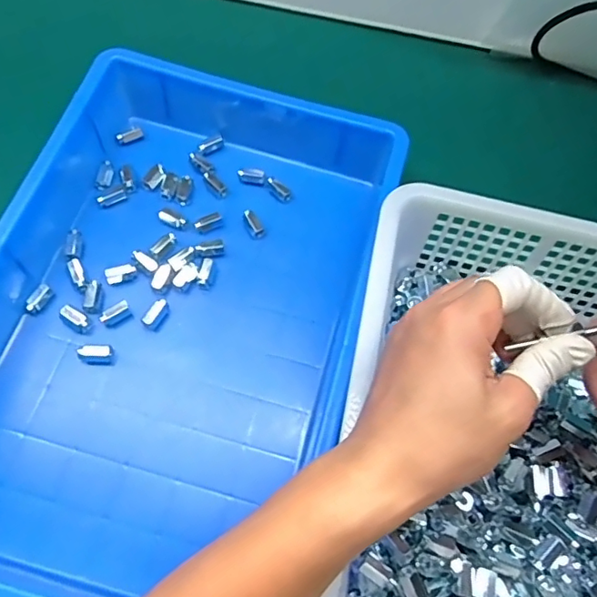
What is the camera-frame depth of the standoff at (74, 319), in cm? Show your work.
Edge pixels: (60, 309), (90, 329)
True size parallel to the image plane ≈ 2.5 cm
Size in pixels = √((90 - 60)² + (329 - 309)²) = 36 px
Focal length ≈ 550 px
Depth = focal length · true size / size in pixels = 550 · 2.5 / 36 = 38.2 cm
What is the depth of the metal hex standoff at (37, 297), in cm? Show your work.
Edge pixels: (49, 287), (27, 313)
True size parallel to the image plane ≈ 2.4 cm
Size in pixels = √((49 - 27)² + (313 - 287)²) = 34 px
Depth = focal length · true size / size in pixels = 550 · 2.4 / 34 = 38.8 cm
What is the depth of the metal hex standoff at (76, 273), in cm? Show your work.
Edge pixels: (72, 258), (82, 288)
True size parallel to the image plane ≈ 2.3 cm
Size in pixels = √((82 - 72)² + (288 - 258)²) = 32 px
Depth = focal length · true size / size in pixels = 550 · 2.3 / 32 = 39.5 cm
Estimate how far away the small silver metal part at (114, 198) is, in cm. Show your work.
Edge pixels: (98, 204), (127, 191)
True size parallel to the image plane ≈ 2.5 cm
Size in pixels = √((127 - 98)² + (204 - 191)²) = 32 px
Depth = focal length · true size / size in pixels = 550 · 2.5 / 32 = 43.0 cm
